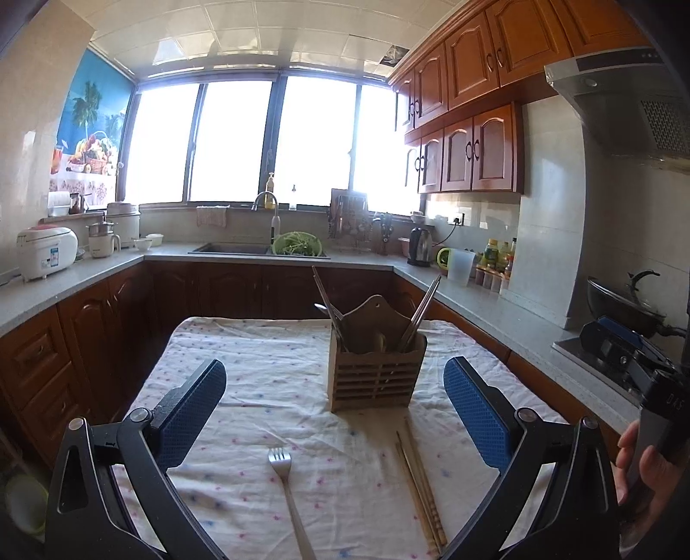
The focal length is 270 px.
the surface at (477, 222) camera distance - 4.9 ft.
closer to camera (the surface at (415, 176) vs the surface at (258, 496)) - The surface at (258, 496).
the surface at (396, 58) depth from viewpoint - 4.5 ft.
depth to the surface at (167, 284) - 4.2 ft.
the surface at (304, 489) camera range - 0.8 ft.
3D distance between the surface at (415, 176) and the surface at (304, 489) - 6.3 ft.
